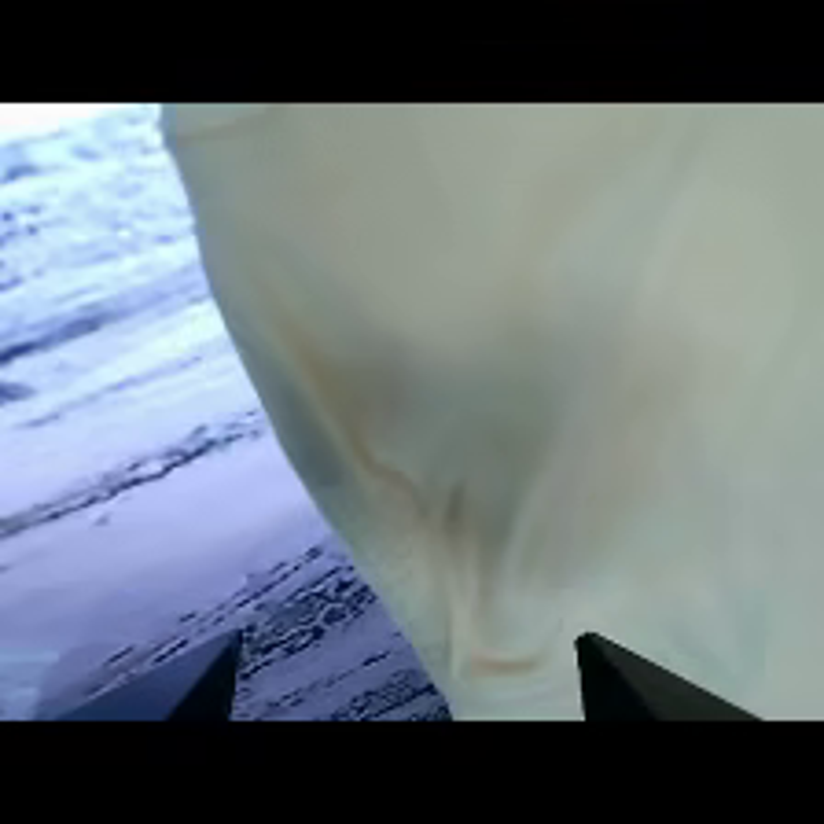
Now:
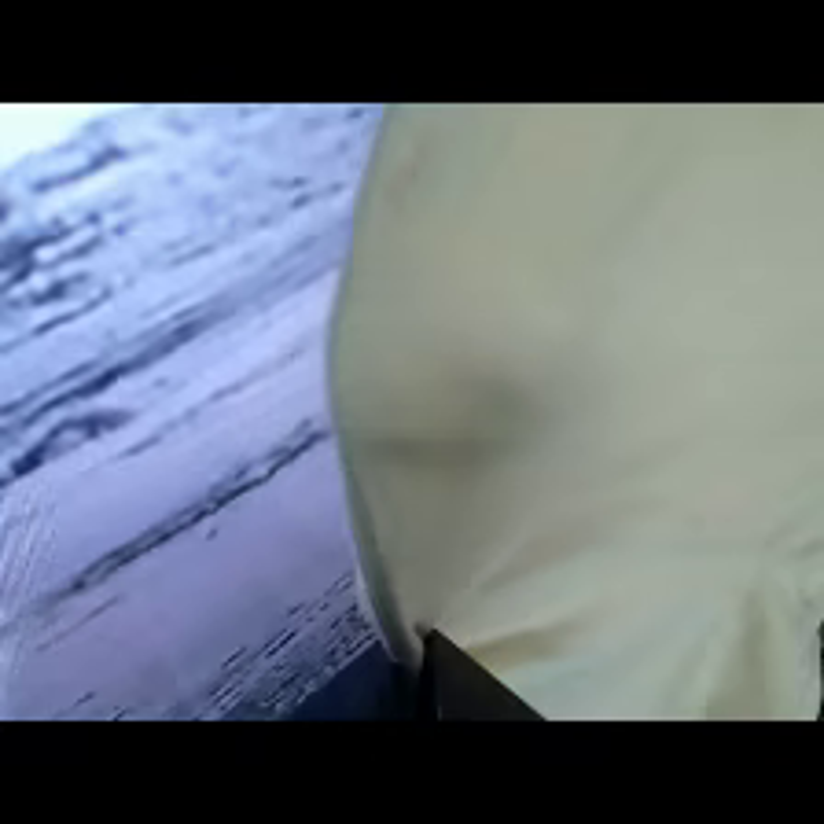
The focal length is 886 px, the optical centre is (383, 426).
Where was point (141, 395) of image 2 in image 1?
[43, 374]
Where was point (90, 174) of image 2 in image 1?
[7, 183]
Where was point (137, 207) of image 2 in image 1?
[47, 214]
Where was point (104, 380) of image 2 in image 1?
[10, 354]
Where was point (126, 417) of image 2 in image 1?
[28, 392]
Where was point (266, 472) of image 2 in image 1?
[160, 470]
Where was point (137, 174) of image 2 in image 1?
[49, 183]
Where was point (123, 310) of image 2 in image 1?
[31, 297]
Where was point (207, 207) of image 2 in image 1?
[111, 219]
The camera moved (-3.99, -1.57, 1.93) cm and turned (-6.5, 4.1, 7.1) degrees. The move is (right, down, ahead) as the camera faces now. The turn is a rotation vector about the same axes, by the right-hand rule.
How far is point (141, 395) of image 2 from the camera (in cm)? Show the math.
Same point in image 1: (43, 374)
Lens distortion: small
Without the rotation = (43, 374) rotated by (6.5, -4.1, -7.1) degrees = (-46, 318)
Disparity in x = -46 − 141 = -187 px
Pixels from centre = -46 − 383 = -429 px
Depth = (focal length × move right − pixels from centre × move ahead) ÷ disparity = (886 × (-3.99) − (-429) × 1.93) ÷ (-187) = (-3535.14 − (-827.97)) ÷ (-187) = -2707.17 ÷ (-187) = 14.5 cm
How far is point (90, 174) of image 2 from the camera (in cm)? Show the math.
Same point in image 1: (7, 183)
Lens distortion: small
Without the rotation = (7, 183) rotated by (6.5, -4.1, -7.1) degrees = (-122, 117)
Disparity in x = -122 − 90 = -212 px
Pixels from centre = -122 − 383 = -505 px
Depth = (focal length × move right − pixels from centre × move ahead) ÷ disparity = (886 × (-3.99) − (-505) × 1.93) ÷ (-212) = (-3535.14 − (-974.65)) ÷ (-212) = -2560.49 ÷ (-212) = 12.1 cm
